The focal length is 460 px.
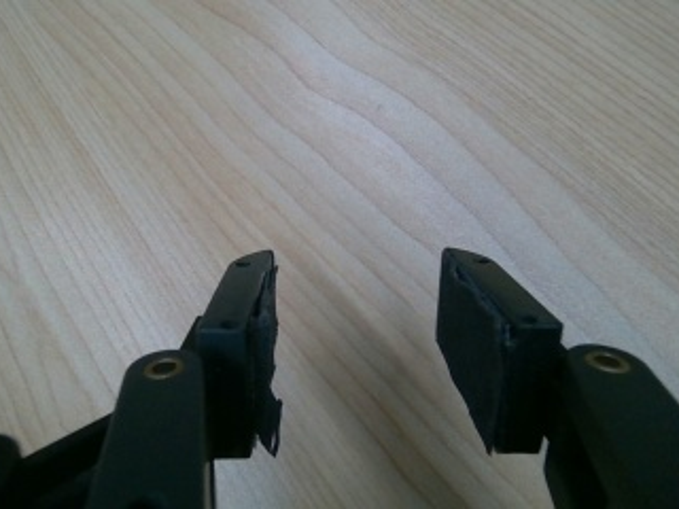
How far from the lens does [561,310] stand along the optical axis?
12.4 centimetres

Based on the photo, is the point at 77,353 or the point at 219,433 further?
the point at 77,353

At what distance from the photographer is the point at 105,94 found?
0.151m

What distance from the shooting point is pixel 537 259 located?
5.04 inches

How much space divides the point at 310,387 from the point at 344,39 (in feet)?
0.368

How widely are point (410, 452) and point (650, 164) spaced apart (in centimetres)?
10.6

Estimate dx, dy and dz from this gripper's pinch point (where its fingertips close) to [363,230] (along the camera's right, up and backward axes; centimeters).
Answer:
(0.3, 1.3, -2.0)

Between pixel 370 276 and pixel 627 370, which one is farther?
pixel 370 276

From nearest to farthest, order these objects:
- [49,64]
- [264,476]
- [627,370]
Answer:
[627,370] → [264,476] → [49,64]

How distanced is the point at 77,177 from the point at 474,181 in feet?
0.401

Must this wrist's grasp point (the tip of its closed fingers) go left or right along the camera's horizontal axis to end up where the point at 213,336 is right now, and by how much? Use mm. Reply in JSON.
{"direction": "left", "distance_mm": 23}

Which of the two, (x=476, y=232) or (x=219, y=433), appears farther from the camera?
(x=476, y=232)

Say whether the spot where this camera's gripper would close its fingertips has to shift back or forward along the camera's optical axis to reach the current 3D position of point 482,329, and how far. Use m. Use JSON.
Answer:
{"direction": "back", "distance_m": 0.036}

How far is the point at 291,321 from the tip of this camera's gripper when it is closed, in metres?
0.024

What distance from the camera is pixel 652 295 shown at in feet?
0.407

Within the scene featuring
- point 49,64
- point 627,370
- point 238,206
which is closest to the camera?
point 627,370

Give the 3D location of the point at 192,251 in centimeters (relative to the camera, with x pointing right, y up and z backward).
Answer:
(-4.3, 0.1, -13.3)

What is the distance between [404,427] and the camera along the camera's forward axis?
11.6cm

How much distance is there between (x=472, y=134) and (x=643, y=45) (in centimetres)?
6.3

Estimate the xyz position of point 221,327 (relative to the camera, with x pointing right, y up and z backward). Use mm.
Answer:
(-18, -11, -69)

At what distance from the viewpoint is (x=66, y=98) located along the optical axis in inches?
5.98

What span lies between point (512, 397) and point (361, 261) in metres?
0.065

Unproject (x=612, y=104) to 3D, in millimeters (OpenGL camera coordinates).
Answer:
(82, 45, -142)

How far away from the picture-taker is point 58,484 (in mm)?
58

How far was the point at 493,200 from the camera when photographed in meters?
0.134

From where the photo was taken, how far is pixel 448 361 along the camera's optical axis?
0.092 m

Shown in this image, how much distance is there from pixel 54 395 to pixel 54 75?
0.356 ft
